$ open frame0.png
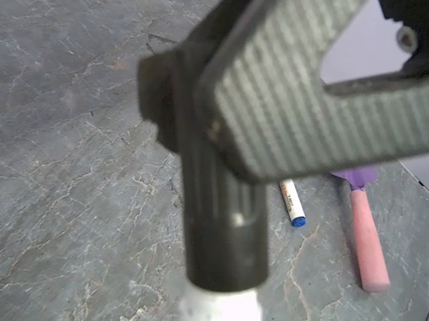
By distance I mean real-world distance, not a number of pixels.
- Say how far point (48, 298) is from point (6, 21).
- Around 256 millimeters.
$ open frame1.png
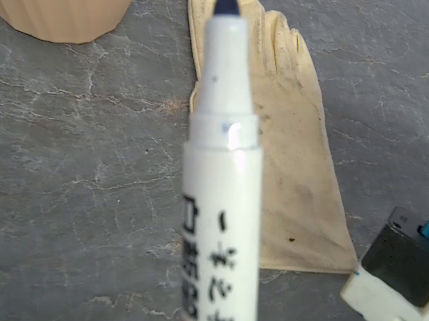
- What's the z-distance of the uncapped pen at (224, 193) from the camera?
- Around 55 millimeters.
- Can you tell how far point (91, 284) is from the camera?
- Around 207 millimeters.
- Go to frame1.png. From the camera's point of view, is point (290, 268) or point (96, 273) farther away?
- Point (290, 268).
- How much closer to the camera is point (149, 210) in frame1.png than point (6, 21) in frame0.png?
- 112 millimeters.
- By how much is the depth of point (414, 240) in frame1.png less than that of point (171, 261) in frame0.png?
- 132 millimeters.
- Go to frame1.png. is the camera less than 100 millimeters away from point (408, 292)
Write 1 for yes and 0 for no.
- 0
